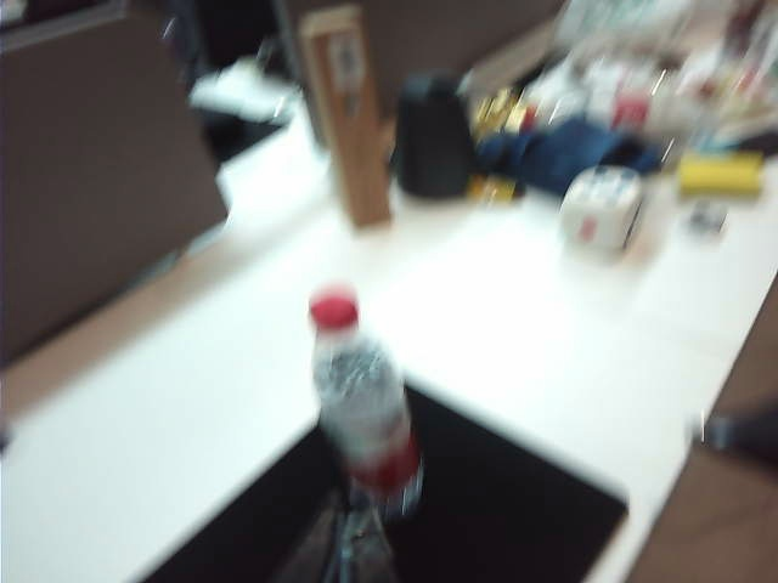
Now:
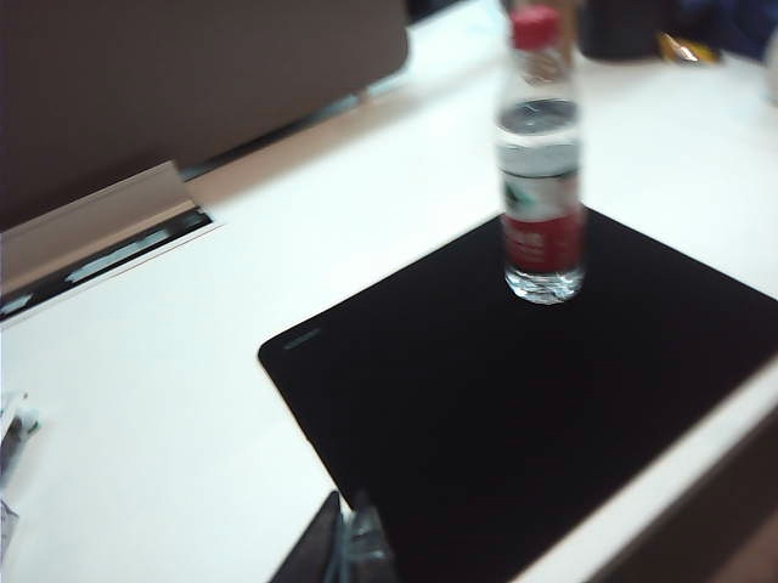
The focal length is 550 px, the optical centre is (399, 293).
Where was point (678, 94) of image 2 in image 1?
[489, 239]
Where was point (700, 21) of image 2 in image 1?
[499, 160]
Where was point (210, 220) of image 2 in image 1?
[8, 441]
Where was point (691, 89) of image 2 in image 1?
[499, 233]
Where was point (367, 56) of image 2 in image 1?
[182, 216]
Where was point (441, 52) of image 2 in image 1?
[265, 190]
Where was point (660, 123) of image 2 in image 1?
[477, 275]
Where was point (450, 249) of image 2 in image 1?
[289, 461]
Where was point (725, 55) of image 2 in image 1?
[529, 190]
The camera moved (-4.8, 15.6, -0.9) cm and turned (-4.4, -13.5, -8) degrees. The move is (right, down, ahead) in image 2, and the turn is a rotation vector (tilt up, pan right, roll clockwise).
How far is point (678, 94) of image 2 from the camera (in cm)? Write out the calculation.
Same point in image 1: (489, 239)
Lens distortion: small
With the camera's turn undone = (489, 239) rotated by (4.4, 13.5, 8) degrees = (642, 214)
Parallax in y = 214 − 94 = 120 px
Pixels from centre = 214 − 293 = -79 px
Depth = (focal length × move down − pixels from centre × move ahead) ÷ parallax = (550 × 15.6 − (-79) × (-0.9)) ÷ 120 = (8580 − 71.1) ÷ 120 = 8508.9 ÷ 120 = 70.9 cm
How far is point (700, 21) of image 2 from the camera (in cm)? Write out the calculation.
Same point in image 1: (499, 160)
Lens distortion: small
With the camera's turn undone = (499, 160) rotated by (4.4, 13.5, 8) degrees = (669, 128)
Parallax in y = 128 − 21 = 107 px
Pixels from centre = 128 − 293 = -165 px
Depth = (focal length × move down − pixels from centre × move ahead) ÷ parallax = (550 × 15.6 − (-165) × (-0.9)) ÷ 107 = (8580 − 148.5) ÷ 107 = 8431.5 ÷ 107 = 78.8 cm
